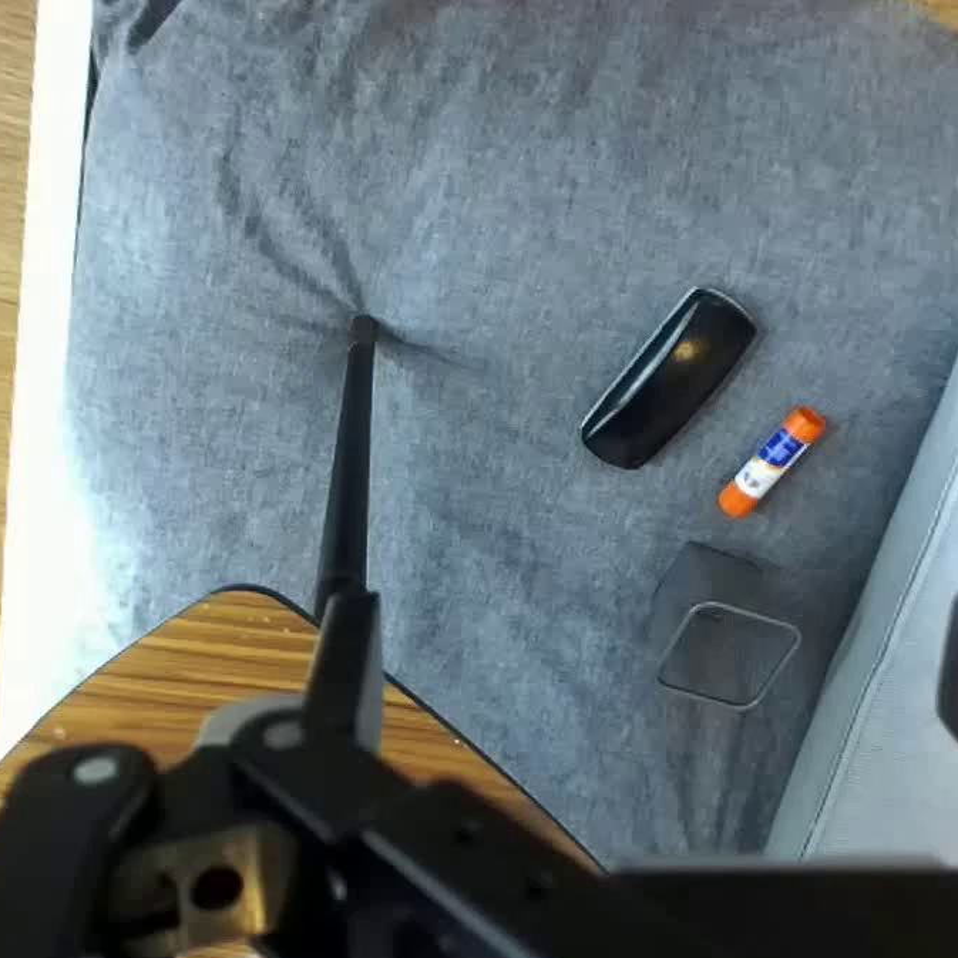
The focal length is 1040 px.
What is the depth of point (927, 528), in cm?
79.0
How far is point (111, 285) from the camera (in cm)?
82.4
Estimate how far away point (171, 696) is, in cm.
38.4
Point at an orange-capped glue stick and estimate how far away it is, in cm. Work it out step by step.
Pixel: (780, 450)
Endpoints: (726, 513), (815, 412)
Size in the image = sqrt((815 - 726)**2 + (513 - 412)**2) = 135 px
Actual size ~ 10.8 cm
Distance = focal length * actual size / size in the image = 1040 * 10.8 / 135 = 83.2 cm
